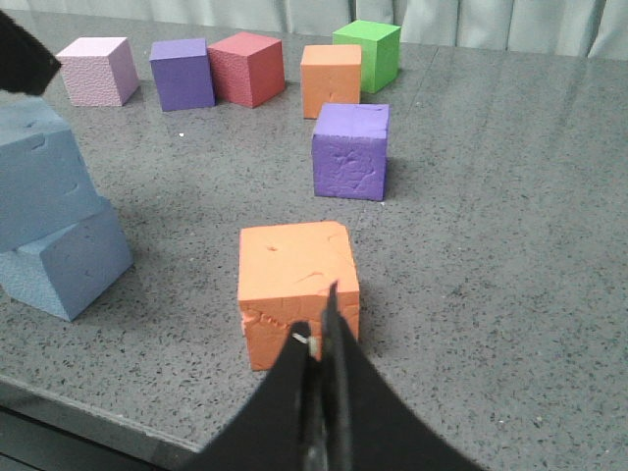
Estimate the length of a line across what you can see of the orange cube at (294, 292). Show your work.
Physical size: about 6.2 cm
Edges: (239, 301), (357, 283)
Apparent size = sqrt((357 - 239)^2 + (301 - 283)^2) = 119 px
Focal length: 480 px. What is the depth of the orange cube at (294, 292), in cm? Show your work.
Depth = focal length * physical size / apparent size = 480 * 6.2 / 119 = 25.0 cm
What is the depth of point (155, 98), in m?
0.587
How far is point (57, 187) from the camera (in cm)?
28.3
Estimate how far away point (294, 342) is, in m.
0.099
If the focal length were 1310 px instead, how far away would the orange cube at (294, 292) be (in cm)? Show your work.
Depth = focal length * physical size / apparent size = 1310 * 6.2 / 119 = 68.3 cm
